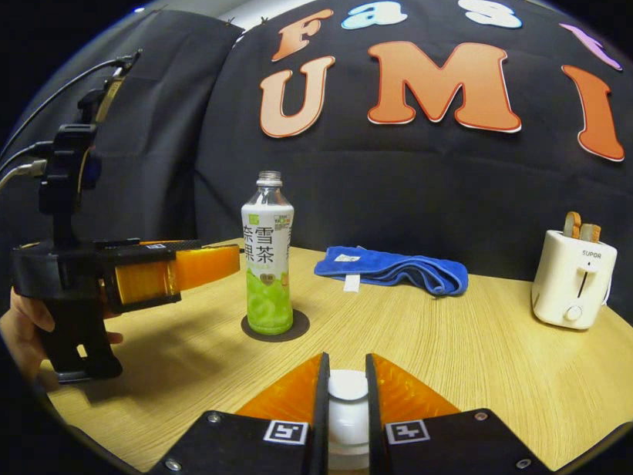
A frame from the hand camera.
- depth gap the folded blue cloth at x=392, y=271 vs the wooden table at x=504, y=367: 262mm
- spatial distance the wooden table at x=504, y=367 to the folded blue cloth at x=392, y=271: 281mm
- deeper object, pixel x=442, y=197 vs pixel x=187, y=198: pixel x=187, y=198
